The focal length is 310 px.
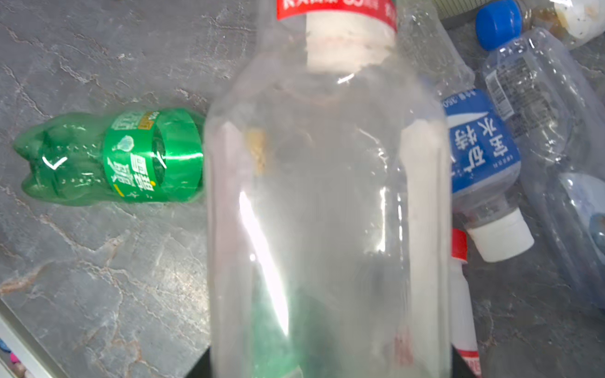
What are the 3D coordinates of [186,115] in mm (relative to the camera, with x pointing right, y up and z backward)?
(-75, 46, -211)

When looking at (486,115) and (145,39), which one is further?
(145,39)

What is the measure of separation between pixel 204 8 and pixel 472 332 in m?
0.311

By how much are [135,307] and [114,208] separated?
0.073 metres

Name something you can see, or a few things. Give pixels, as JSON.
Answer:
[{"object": "clear green-and-red-label bottle", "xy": [326, 185]}]

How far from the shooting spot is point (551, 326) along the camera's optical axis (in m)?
0.196

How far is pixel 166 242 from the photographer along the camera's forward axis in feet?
0.821

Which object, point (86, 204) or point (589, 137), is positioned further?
point (86, 204)

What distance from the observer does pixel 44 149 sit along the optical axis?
21.1 centimetres

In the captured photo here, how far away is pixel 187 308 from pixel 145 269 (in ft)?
0.143

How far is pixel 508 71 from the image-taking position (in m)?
0.179

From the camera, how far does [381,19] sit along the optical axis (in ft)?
0.243

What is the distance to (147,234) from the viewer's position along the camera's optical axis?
25.4 cm

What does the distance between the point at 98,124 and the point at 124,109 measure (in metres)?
0.071

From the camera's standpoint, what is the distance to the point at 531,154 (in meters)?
0.175

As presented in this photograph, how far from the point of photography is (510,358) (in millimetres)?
198

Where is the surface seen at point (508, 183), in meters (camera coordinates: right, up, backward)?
(0.118, 0.003, -0.168)

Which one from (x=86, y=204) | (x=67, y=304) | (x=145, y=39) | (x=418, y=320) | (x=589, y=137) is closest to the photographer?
(x=418, y=320)
